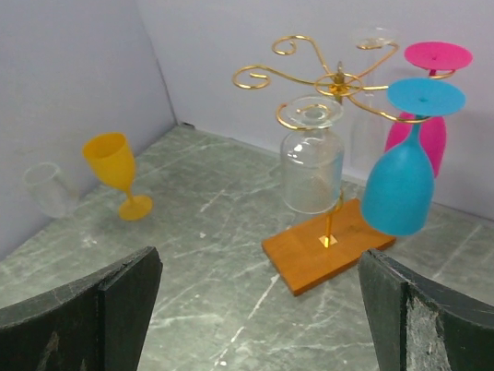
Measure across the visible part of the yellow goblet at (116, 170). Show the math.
Physical span ≈ 18.4 cm
Edges: (99, 135), (140, 218)
Span in the image = √((140 − 99)² + (218 − 135)²) = 93 px
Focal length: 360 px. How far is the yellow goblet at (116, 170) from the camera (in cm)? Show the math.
Distance = focal length × physical span ÷ span in the image = 360 × 18.4 ÷ 93 = 71.2 cm
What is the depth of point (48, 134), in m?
0.737
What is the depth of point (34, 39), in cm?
66.1
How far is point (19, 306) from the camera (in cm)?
8.3
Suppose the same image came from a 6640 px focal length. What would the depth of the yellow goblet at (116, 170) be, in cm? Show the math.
Distance = focal length × physical span ÷ span in the image = 6640 × 18.4 ÷ 93 = 1313.7 cm
